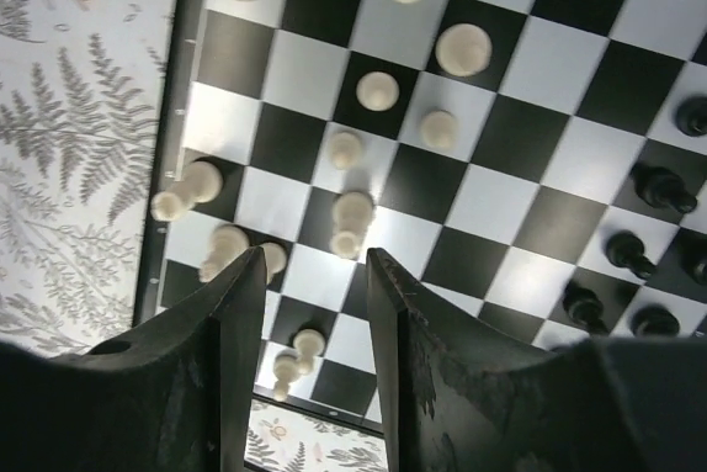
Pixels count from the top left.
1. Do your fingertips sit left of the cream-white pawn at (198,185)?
Nope.
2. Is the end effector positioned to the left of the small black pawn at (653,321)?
Yep.
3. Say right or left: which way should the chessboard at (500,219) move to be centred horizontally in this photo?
Left.
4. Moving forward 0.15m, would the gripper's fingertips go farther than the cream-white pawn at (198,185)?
Yep.
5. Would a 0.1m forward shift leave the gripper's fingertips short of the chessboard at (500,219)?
Nope.
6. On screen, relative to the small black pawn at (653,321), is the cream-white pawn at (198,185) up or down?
Up.
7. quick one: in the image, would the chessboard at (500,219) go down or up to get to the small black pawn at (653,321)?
Down.
